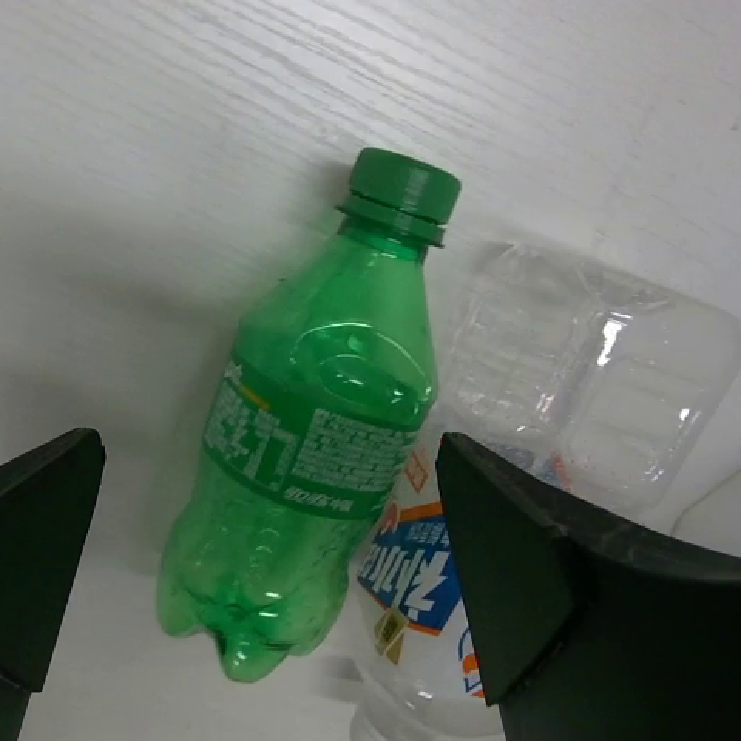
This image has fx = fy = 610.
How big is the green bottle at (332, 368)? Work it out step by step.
Real span ≈ 14.9 cm
Edge pixels: (214, 634), (425, 164)
Span in pixels = √((425 − 214)² + (634 − 164)²) = 515 px
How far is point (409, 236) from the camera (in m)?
0.16
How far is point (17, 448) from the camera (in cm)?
20.6
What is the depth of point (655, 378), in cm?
22.9
